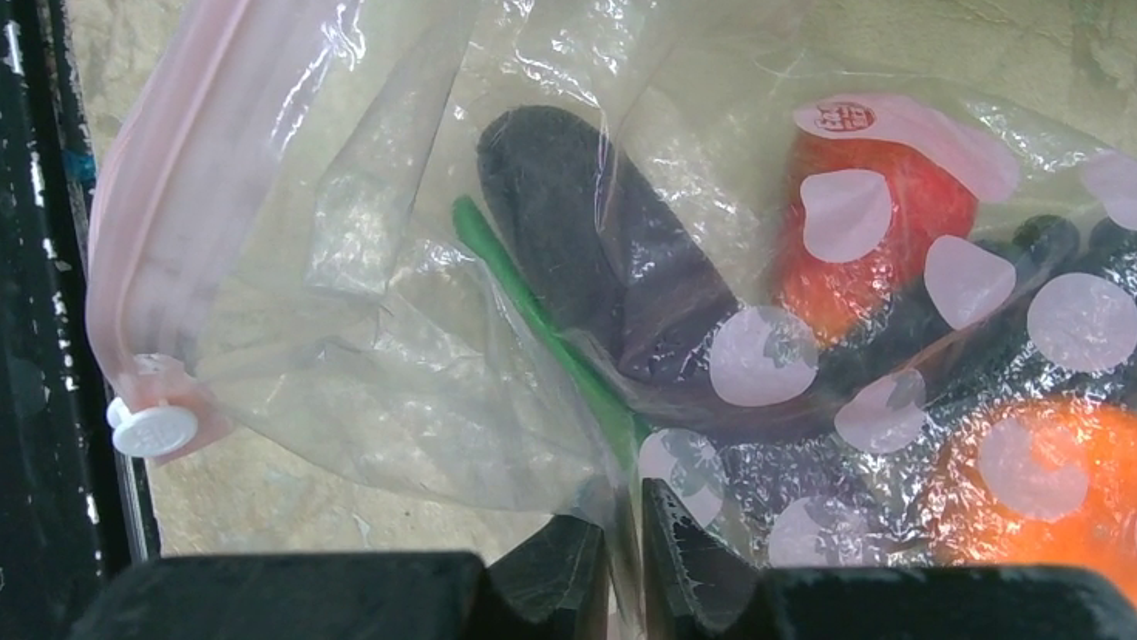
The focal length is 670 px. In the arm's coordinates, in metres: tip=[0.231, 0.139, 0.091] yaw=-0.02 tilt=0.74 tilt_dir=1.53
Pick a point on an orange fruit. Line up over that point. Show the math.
Orange fruit: pixel (1072, 486)
Spot straight below the gripper: (623, 462)
Offset right in the image ≈ 0.111 m
Offset up in the image ≈ -0.006 m
Image right, in the arm's axes = (cos(yaw), sin(yaw)) = (cos(-0.02), sin(-0.02)) = (1.000, -0.020)
Image up, in the arm's axes = (-sin(yaw), cos(yaw)) = (0.020, 1.000)
Move = offset right * image right + offset up * image up = 0.111 * (1.000, -0.020) + (-0.006) * (0.020, 1.000) = (0.111, -0.008) m
New position = tip + move = (0.231, 0.139) + (0.111, -0.008) = (0.342, 0.131) m
Distance to move = sqrt(0.111^2 + (-0.008)^2) = 0.111 m
Already lined up (within 0.02 m)? 0.111 >= 0.02, so no
